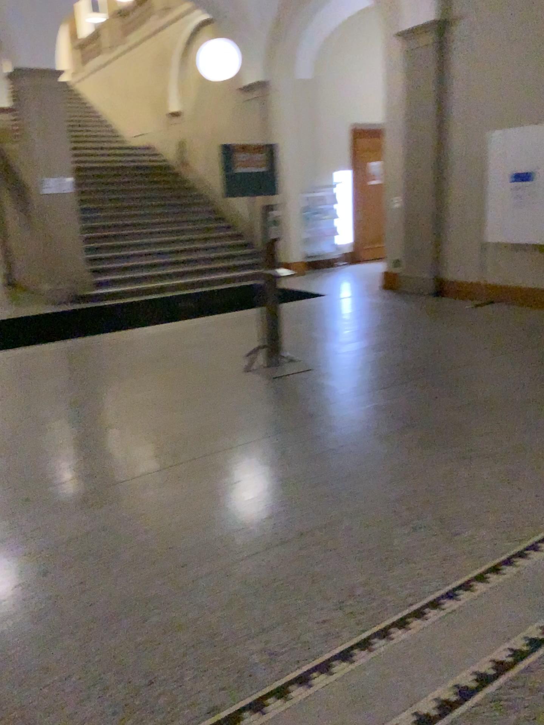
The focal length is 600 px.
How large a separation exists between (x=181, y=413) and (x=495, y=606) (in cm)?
256

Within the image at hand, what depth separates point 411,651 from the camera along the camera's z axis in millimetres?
1868

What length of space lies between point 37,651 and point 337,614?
1003 millimetres

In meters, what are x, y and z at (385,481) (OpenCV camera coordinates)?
(0.57, 0.63, 3.01)

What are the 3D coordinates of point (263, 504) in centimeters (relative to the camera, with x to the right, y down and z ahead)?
(-3, 71, 285)

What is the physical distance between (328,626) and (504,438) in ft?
6.14

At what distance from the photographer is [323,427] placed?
3.74m

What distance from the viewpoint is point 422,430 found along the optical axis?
361cm

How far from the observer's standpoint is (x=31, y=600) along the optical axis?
225 centimetres

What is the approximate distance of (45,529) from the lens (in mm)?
2742

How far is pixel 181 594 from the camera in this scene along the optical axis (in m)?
2.22

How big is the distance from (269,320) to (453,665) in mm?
3467

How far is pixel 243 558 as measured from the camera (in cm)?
242

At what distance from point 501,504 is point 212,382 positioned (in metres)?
2.59

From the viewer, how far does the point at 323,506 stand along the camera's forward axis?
2797 mm

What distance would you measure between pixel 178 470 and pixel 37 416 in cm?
151

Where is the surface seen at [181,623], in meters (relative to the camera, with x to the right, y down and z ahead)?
(-0.31, 0.92, 2.07)

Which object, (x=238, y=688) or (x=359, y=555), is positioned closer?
(x=238, y=688)

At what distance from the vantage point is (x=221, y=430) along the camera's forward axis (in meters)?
3.80
